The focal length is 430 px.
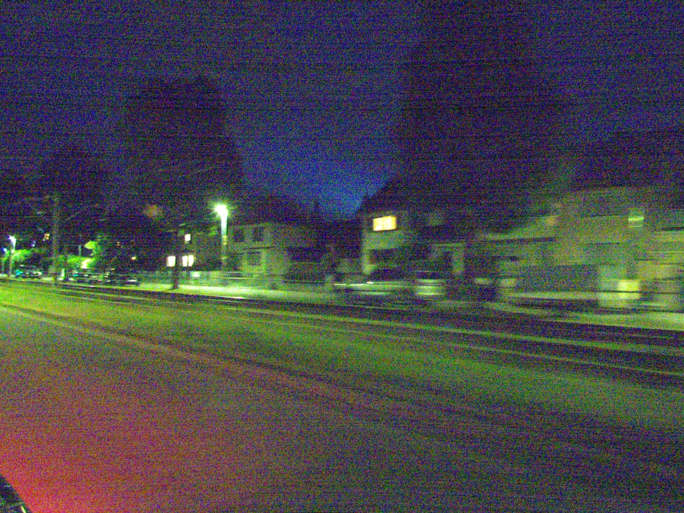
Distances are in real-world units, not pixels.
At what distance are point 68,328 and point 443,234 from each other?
81.9ft

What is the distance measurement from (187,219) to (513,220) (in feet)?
65.4

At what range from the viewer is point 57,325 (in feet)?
31.1

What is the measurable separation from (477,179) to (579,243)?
14643 mm

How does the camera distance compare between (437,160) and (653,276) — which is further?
(653,276)

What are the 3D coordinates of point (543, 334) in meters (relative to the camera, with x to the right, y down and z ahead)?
(4.32, 1.63, 9.44)

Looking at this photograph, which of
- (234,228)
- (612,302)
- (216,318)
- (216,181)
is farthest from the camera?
(234,228)

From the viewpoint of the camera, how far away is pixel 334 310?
1326 cm

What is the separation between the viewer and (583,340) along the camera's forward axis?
8.83m

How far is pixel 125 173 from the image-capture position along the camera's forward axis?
86.5 feet

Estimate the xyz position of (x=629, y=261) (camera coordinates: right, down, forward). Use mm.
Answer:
(15524, 251, 23947)

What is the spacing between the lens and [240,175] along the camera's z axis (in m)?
30.3

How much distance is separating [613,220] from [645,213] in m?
1.46

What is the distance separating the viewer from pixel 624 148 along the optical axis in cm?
2661

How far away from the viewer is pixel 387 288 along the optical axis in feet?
55.1

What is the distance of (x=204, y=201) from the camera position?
25.0 m

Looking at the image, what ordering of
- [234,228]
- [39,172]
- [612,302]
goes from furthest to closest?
[234,228] → [39,172] → [612,302]

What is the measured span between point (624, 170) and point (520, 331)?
64.7 feet

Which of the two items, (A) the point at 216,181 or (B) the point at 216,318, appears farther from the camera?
(A) the point at 216,181

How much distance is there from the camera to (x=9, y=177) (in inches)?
2028

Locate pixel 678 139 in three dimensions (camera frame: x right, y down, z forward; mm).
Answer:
(20759, -7021, 27483)

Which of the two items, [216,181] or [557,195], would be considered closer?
[557,195]

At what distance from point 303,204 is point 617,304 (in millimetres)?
62626
